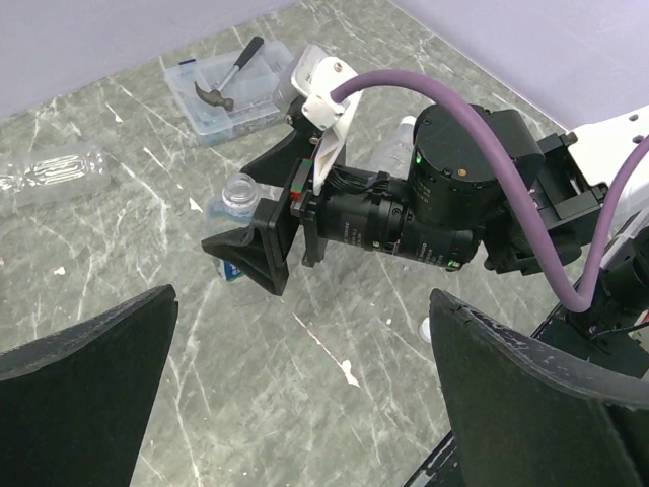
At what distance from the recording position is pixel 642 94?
0.714m

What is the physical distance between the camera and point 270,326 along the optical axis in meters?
0.515

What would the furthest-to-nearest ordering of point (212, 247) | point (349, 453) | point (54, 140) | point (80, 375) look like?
point (54, 140) → point (349, 453) → point (212, 247) → point (80, 375)

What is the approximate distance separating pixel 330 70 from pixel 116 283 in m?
0.389

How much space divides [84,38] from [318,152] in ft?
1.756

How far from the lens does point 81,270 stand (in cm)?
51.5

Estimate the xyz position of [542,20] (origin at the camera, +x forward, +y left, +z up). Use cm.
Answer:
(76.5, -38.0, 38.9)

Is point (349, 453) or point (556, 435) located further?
point (349, 453)

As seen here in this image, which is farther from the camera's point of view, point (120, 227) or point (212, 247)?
point (120, 227)

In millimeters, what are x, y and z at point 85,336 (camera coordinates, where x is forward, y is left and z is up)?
(96, 53, -21)

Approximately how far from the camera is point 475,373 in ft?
0.351

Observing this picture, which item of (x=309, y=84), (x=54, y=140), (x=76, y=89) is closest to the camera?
(x=309, y=84)

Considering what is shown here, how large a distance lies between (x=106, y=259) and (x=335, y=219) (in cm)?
35.1

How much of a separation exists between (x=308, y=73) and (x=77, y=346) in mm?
201

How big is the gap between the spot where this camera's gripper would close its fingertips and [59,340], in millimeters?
74

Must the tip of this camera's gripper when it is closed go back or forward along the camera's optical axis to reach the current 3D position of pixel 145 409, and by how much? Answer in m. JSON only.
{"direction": "back", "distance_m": 0.025}

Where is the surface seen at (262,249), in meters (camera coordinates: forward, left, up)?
(0.318, 0.045, -0.004)

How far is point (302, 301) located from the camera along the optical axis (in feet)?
1.763

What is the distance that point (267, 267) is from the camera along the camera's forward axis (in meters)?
0.334

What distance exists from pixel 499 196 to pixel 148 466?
40.6cm

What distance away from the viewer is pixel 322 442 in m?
0.459

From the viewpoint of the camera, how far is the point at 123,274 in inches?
20.48

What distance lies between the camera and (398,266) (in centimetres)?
58.3

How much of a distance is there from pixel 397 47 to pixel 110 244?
621 mm

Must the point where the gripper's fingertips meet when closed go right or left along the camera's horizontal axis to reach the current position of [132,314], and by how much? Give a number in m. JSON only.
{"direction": "left", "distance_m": 0.043}

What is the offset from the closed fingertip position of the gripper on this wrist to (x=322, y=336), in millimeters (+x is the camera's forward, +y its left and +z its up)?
(370, -6, -92)
